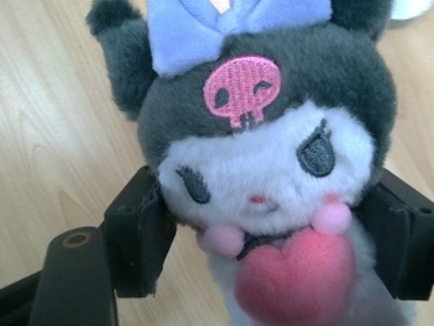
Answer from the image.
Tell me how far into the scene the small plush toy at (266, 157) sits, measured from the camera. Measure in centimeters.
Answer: It's about 7 centimeters away.
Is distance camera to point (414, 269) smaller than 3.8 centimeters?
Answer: No.
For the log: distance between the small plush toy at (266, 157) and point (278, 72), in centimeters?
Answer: About 2 centimeters, straight-line.
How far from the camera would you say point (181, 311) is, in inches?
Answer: It's roughly 10 inches from the lens.
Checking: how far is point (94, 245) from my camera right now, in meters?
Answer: 0.07 meters, roughly.
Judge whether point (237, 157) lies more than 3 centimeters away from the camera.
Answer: Yes.
